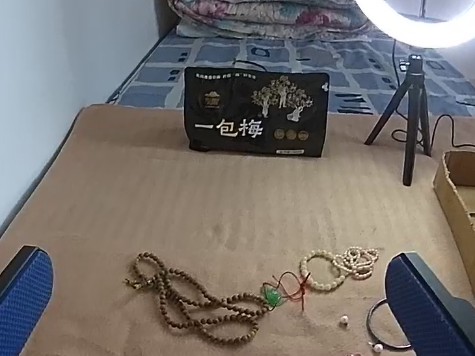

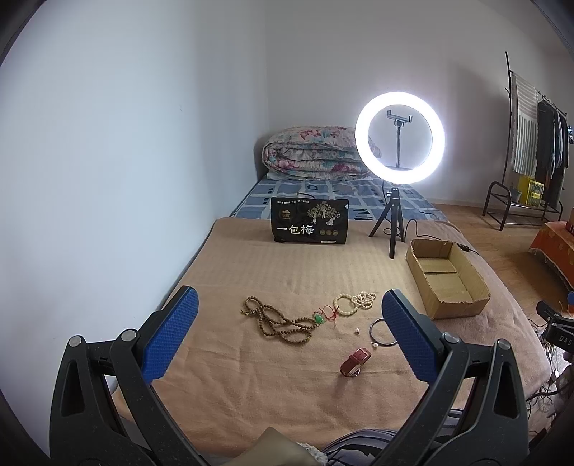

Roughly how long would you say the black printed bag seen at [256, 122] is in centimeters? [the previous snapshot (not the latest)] around 23.8 centimeters
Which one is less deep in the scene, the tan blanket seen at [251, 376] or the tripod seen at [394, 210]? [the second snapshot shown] the tan blanket
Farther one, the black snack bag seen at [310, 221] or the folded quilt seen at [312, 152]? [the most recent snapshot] the folded quilt
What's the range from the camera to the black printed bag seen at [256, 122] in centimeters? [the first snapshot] around 65.5 centimeters
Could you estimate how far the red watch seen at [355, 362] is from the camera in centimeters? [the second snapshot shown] around 29.0 centimeters
